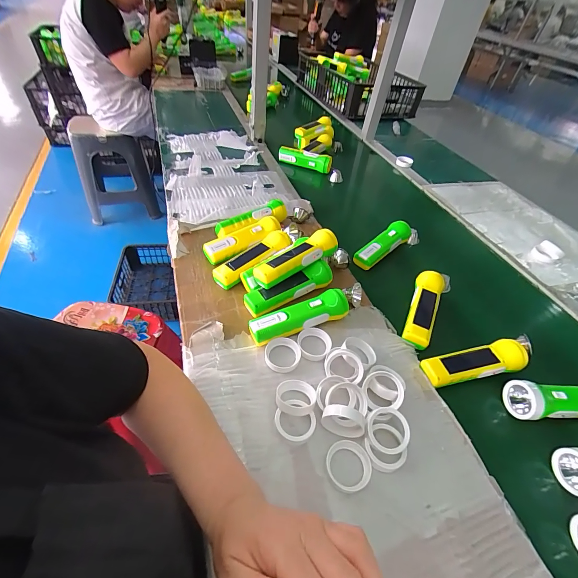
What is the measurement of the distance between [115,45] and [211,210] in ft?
1.946

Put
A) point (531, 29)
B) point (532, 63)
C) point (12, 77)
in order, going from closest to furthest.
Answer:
point (12, 77) < point (531, 29) < point (532, 63)

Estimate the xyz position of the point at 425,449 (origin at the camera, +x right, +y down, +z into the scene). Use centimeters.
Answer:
(17.3, 20.4, 39.4)

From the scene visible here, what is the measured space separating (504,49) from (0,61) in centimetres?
292.5

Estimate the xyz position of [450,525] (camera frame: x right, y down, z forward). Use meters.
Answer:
(0.178, 0.260, 0.340)

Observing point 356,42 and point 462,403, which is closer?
point 462,403

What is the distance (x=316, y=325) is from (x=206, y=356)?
177mm

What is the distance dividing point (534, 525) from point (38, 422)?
1.768ft

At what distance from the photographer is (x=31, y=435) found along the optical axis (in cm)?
18.5

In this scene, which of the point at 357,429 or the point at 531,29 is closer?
the point at 357,429

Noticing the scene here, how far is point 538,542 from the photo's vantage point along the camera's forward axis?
375 mm

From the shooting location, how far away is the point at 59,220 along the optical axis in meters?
1.397

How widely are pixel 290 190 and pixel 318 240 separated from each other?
301mm

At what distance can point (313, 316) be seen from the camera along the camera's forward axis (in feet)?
1.590

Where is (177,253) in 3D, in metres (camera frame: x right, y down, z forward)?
(-0.211, -0.068, 0.585)

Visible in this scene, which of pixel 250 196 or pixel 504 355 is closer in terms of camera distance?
pixel 504 355

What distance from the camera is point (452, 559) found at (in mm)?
321

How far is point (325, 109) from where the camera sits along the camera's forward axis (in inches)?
43.55

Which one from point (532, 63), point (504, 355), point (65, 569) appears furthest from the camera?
point (532, 63)

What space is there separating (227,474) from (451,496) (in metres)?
0.266

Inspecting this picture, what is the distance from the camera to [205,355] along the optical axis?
17.82 inches

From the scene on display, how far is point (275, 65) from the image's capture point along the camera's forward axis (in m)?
1.175

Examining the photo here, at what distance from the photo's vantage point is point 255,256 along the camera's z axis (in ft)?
1.875
